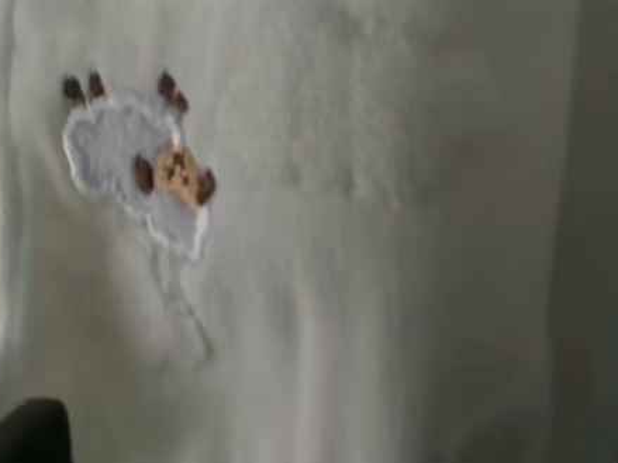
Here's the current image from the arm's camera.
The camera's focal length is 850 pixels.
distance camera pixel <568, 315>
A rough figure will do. 5 in.
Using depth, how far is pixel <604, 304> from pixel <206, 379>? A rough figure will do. 3 in.
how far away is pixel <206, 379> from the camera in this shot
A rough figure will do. 6 in.
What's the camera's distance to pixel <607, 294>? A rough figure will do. 5 in.
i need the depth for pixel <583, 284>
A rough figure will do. 5 in.
